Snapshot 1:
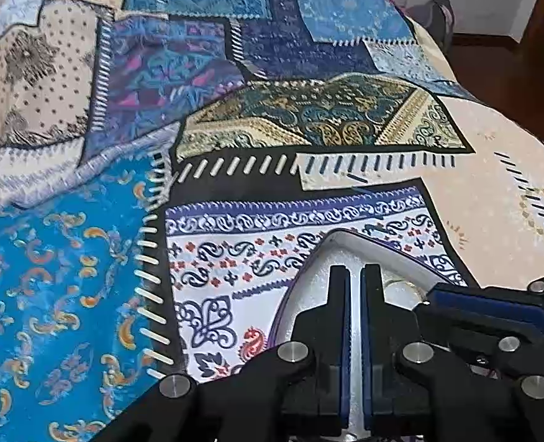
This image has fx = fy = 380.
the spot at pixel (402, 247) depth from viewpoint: 21.8cm
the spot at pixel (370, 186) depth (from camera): 24.6cm
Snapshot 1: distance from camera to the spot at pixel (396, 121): 28.2cm
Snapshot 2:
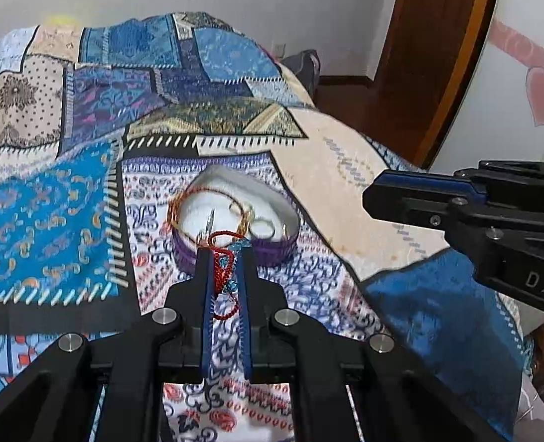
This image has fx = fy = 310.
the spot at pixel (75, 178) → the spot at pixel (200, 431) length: 26.4cm
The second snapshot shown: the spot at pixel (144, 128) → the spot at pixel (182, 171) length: 8.6cm
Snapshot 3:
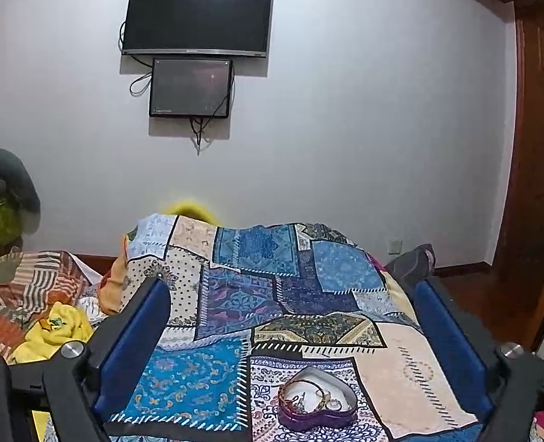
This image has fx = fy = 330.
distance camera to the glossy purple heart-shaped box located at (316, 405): 37.8cm
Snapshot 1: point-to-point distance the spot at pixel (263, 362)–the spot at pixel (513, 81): 204.5cm
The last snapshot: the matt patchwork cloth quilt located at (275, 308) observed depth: 73.8cm
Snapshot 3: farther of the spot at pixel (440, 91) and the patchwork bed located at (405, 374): The spot at pixel (440, 91)
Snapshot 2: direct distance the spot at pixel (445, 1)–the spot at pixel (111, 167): 199.6cm
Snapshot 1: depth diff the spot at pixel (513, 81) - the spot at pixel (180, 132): 125.4cm
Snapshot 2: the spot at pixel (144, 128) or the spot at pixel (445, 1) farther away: The spot at pixel (445, 1)
